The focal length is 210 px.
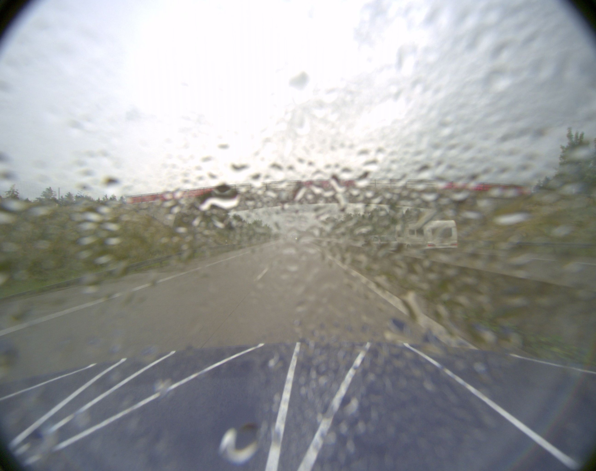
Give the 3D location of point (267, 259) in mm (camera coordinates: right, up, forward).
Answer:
(-2247, -1538, 14813)

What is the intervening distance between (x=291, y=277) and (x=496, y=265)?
403 inches

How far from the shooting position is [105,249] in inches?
550

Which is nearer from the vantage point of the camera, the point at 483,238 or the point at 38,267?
the point at 38,267

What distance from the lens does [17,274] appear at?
9016 mm

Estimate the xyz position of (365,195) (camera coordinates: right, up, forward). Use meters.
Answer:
(8.80, 5.60, 27.77)

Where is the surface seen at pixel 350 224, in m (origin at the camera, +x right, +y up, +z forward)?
(17.75, 4.63, 72.23)

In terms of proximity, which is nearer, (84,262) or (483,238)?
(84,262)

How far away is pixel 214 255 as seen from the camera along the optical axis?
1978cm

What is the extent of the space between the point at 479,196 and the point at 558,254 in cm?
1657

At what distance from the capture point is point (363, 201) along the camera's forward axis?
94.2 feet

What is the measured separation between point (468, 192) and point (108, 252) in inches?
1454

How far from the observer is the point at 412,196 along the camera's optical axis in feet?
91.9

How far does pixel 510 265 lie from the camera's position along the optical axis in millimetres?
9906

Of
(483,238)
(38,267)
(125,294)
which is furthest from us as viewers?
(483,238)

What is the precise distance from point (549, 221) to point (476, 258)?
13.5 metres

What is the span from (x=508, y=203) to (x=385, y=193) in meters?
15.8

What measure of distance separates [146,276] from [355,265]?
9986 mm

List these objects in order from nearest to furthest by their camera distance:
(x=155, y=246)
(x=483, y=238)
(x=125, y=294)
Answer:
(x=125, y=294) < (x=483, y=238) < (x=155, y=246)

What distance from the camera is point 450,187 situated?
26.8 m

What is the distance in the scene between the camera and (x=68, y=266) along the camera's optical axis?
36.1 ft

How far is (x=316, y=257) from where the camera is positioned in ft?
51.1

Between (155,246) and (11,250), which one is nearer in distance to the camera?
(11,250)
